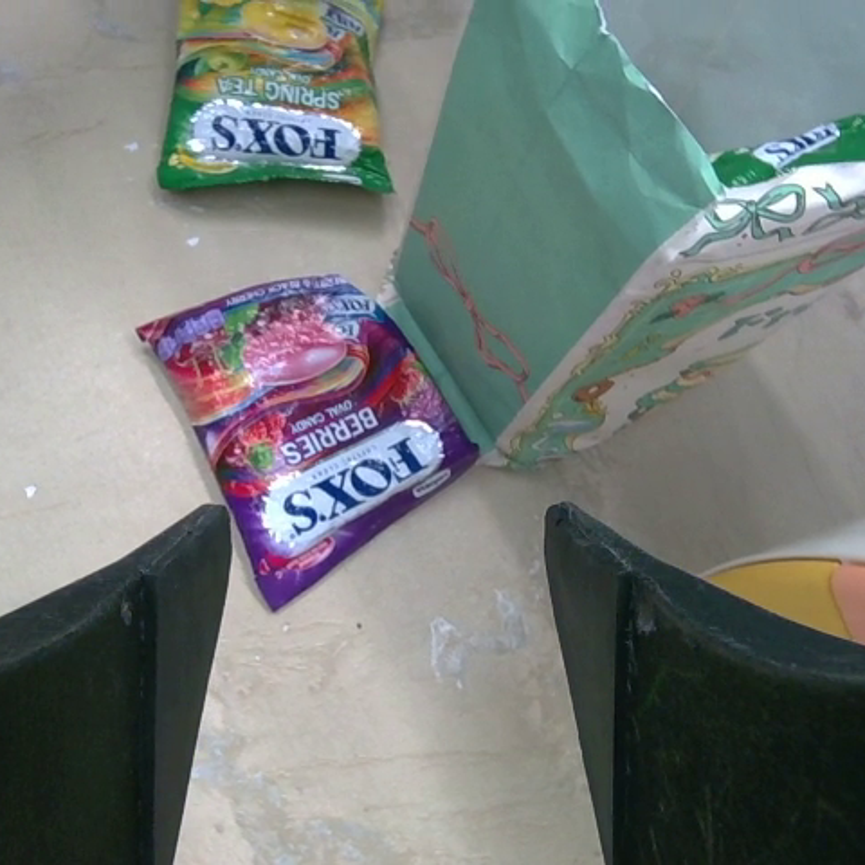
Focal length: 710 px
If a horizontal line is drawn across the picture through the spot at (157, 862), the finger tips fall above it.
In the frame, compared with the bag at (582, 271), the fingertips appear lower.
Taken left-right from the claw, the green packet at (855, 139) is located 16.6 cm right.
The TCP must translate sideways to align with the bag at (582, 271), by 6.3 cm right.
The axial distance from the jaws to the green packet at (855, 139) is 15.8 cm.
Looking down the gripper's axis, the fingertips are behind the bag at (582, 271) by 10.4 cm.
